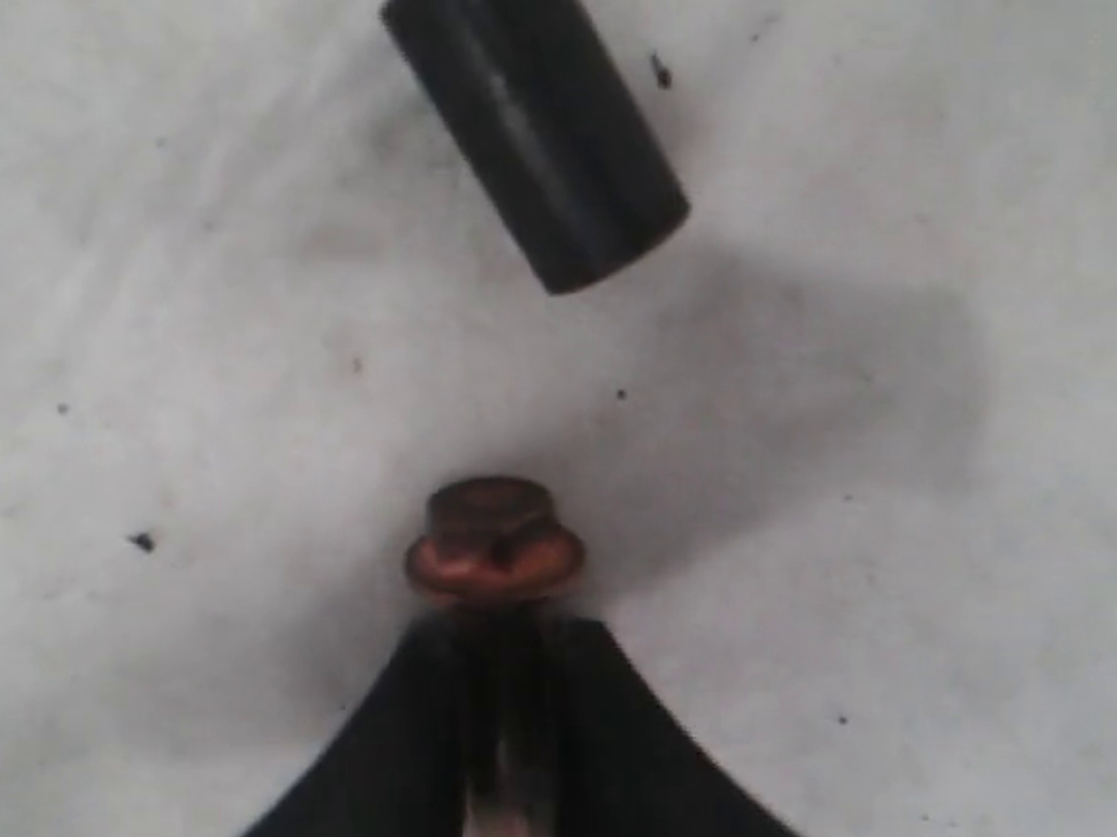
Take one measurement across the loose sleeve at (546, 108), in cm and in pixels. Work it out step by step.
Real span ≈ 1.8 cm
Endpoints: (467, 157), (614, 67)
Span in pixels = √((614 − 467)² + (157 − 67)²) = 172 px
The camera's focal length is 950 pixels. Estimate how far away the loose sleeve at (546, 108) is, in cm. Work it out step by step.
Distance = focal length × real span ÷ span in pixels = 950 × 1.8 ÷ 172 = 9.9 cm
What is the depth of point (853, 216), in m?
0.12
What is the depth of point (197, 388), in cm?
11.5
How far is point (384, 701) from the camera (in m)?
0.09
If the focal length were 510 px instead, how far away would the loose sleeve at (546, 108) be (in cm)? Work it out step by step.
Distance = focal length × real span ÷ span in pixels = 510 × 1.8 ÷ 172 = 5.3 cm
